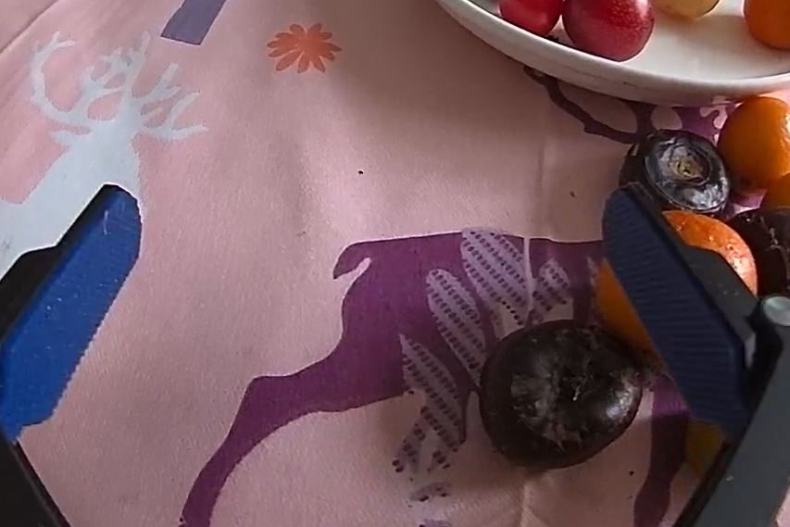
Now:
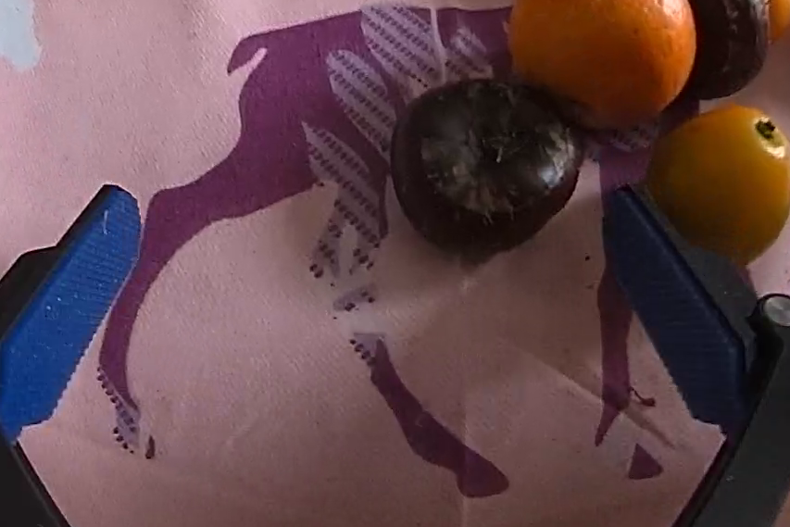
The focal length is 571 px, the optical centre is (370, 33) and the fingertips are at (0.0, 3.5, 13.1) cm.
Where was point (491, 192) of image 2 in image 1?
[565, 425]
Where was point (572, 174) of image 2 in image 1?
[633, 410]
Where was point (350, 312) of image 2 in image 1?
[424, 503]
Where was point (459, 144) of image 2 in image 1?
[544, 382]
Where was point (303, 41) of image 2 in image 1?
[406, 255]
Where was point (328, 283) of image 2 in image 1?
[407, 478]
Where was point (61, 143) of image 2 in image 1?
[163, 310]
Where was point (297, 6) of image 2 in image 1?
[404, 219]
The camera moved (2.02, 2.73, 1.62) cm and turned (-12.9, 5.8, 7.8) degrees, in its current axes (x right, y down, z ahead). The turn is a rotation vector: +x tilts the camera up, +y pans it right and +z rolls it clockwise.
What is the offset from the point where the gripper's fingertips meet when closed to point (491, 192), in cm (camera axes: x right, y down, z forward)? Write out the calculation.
In image 1: (565, 425)
Lens distortion: too large to triangulate
Depth by eye ≈ 11.1 cm
Right of the camera ≈ 2.5 cm
Down from the camera ≈ 3.2 cm
Offset = (right, down, depth) - fingertips = (2.5, 3.2, 11.1) - (0.0, 3.5, 13.1) = (2.5, -0.3, -2.0) cm
Between the fingers? maybe
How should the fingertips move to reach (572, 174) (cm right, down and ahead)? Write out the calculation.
In image 1: (633, 410)
Lens distortion: too large to triangulate
Depth by eye ≈ 11.5 cm
Right of the camera ≈ 4.4 cm
Down from the camera ≈ 3.0 cm
Offset = (right, down, depth) - fingertips = (4.4, 3.0, 11.5) - (0.0, 3.5, 13.1) = (4.4, -0.5, -1.6) cm
Between the fingers? maybe
